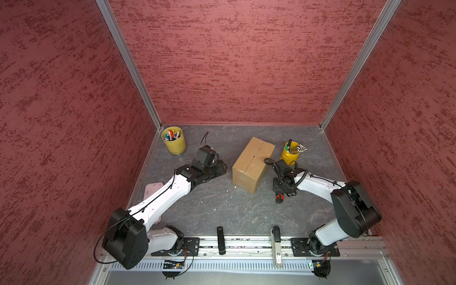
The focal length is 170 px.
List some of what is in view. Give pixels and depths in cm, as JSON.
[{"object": "grey black clamp handle", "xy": [275, 230], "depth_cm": 75.0}]
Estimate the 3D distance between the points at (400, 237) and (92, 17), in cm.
152.1
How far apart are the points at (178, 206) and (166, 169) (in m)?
0.24
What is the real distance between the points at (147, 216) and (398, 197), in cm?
93.0
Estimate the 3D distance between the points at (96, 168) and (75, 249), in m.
0.29
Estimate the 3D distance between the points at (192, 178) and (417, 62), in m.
0.91
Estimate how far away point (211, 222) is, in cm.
82.5
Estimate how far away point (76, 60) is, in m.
0.61
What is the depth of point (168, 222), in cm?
82.5
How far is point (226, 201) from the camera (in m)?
0.89
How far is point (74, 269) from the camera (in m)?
0.61
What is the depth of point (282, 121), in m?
1.25
